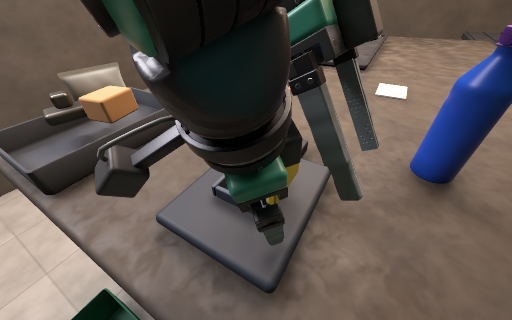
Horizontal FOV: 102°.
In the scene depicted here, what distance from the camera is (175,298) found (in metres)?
0.248

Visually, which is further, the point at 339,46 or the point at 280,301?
the point at 280,301

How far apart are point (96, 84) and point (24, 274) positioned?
1.179m

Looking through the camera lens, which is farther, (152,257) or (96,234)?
(96,234)

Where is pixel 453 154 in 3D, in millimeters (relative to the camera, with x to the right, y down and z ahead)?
(320, -9, 340)

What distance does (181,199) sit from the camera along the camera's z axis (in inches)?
12.92

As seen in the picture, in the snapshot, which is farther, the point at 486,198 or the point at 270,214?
the point at 486,198

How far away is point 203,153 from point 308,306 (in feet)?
0.751

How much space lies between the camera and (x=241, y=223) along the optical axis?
291 millimetres

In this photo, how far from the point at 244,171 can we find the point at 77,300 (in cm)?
129.9

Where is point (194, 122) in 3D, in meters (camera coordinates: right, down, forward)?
(-0.026, -0.016, 0.090)

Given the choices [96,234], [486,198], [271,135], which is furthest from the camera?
[486,198]

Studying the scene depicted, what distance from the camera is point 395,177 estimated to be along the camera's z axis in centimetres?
39.8

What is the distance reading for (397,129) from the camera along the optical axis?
21.01 inches

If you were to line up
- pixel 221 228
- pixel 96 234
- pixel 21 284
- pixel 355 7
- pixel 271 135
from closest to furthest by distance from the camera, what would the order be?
1. pixel 271 135
2. pixel 355 7
3. pixel 221 228
4. pixel 96 234
5. pixel 21 284

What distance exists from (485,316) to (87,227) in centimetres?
52.6

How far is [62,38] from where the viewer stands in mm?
1486

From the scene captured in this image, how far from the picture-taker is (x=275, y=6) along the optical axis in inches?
3.11

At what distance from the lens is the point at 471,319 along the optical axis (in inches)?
8.87

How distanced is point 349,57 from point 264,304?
0.281 meters

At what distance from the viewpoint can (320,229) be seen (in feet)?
1.034

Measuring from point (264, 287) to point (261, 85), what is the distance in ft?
0.734

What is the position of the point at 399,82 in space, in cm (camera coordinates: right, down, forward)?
(54.8, -29.6, 80.1)
